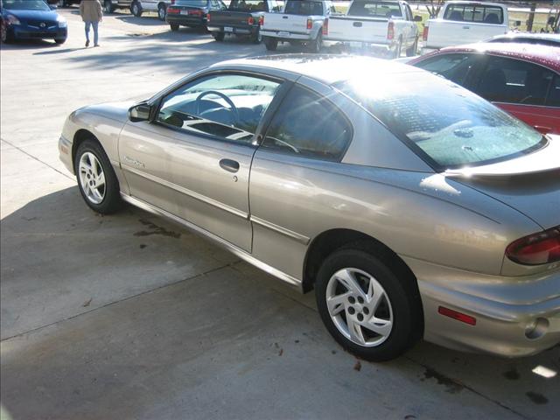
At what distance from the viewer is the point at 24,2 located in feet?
59.0

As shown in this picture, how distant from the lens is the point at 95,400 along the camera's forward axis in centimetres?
292

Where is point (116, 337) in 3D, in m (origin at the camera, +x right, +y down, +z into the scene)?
(-0.99, 0.77, 3.44)

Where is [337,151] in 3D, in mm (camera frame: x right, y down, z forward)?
(322, -327, 3186)

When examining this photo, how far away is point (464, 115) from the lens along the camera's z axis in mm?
3447

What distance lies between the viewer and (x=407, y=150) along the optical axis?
2.96 metres

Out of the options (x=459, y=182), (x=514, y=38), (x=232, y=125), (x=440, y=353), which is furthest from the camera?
(x=514, y=38)

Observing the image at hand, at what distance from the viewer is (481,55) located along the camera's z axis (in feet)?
19.1

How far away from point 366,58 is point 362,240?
157 centimetres

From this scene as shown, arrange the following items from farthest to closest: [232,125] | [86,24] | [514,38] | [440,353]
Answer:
[86,24]
[514,38]
[232,125]
[440,353]

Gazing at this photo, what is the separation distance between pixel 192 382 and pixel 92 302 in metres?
1.19

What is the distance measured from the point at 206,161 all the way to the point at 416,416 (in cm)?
205

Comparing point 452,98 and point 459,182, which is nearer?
point 459,182

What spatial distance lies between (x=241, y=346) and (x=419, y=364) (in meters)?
1.02

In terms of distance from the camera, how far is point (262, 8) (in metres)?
20.4

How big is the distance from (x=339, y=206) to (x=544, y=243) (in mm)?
1006

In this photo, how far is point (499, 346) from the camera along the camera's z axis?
8.65 ft

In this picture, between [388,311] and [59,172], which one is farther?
[59,172]

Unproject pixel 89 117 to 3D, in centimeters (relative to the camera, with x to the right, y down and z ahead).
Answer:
(-169, -82, 503)

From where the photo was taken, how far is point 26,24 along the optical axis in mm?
17453

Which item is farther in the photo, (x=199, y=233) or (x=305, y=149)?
(x=199, y=233)

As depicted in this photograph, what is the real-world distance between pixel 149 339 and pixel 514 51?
4495mm

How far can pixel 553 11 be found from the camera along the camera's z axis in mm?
30109
